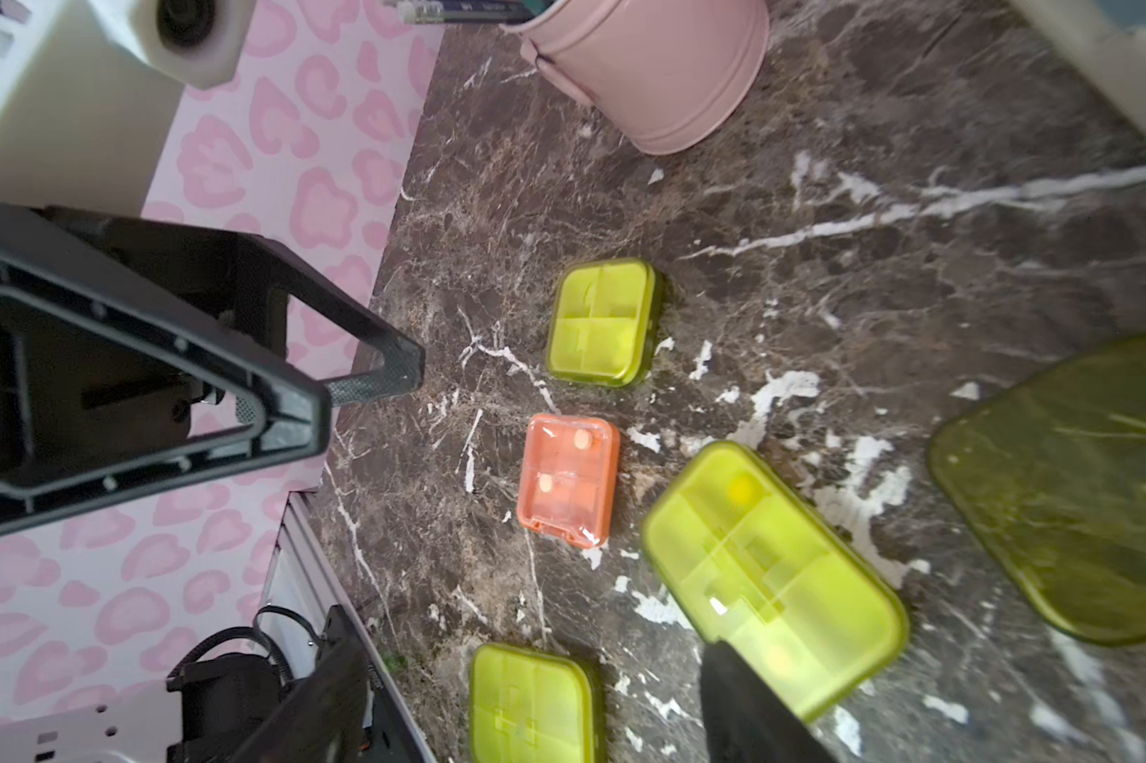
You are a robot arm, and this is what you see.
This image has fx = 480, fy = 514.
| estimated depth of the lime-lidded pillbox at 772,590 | 0.192 metres |
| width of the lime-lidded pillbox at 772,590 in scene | 0.067 metres |
